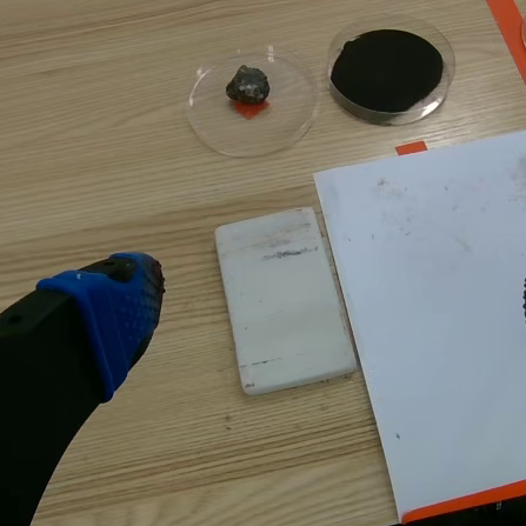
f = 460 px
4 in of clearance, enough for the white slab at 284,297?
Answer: Yes
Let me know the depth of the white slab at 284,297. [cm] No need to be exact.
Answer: 26 cm
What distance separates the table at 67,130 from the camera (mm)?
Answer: 324 mm
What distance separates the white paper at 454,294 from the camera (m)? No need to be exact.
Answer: 0.27 m
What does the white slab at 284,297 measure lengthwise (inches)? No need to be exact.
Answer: 4 in
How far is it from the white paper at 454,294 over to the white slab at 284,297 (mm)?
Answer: 99 mm
